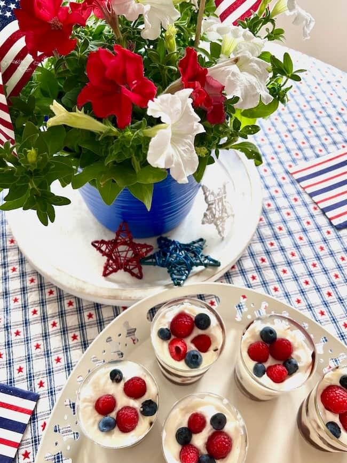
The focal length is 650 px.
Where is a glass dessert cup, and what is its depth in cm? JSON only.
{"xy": [298, 354], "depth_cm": 60.2}
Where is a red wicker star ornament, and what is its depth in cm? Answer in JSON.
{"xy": [123, 252], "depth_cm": 67.4}
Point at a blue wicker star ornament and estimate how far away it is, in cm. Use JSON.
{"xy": [179, 258], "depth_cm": 65.9}
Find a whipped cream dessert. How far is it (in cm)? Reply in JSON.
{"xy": [117, 404], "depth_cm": 58.3}
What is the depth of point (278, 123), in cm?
83.2
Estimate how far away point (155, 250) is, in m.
0.685
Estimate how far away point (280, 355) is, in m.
0.600
